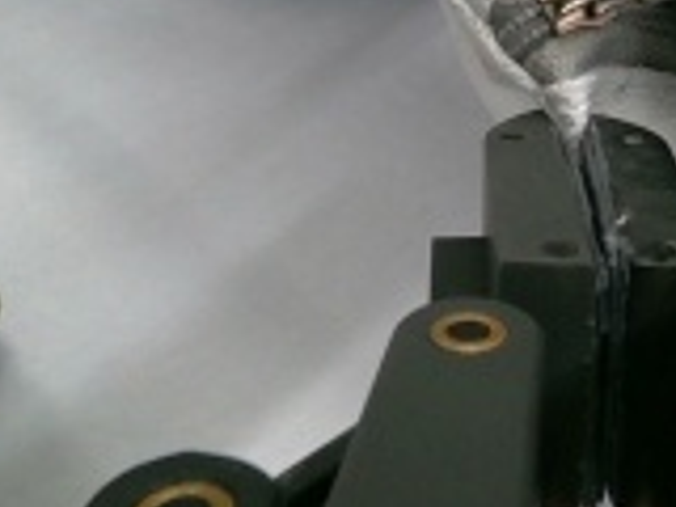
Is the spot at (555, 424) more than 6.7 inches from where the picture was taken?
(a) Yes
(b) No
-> (b) No
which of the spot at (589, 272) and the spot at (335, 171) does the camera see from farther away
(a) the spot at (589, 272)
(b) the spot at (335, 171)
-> (b) the spot at (335, 171)
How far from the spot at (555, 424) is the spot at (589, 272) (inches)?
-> 0.5 inches
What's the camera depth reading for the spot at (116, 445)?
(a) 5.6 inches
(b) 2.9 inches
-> (a) 5.6 inches
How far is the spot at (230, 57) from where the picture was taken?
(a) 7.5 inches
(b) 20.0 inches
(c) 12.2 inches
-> (a) 7.5 inches
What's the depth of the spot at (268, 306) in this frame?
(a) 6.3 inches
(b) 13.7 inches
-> (a) 6.3 inches
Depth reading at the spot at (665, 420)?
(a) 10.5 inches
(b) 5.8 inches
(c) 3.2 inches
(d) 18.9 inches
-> (c) 3.2 inches
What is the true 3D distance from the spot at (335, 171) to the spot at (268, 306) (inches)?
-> 1.3 inches
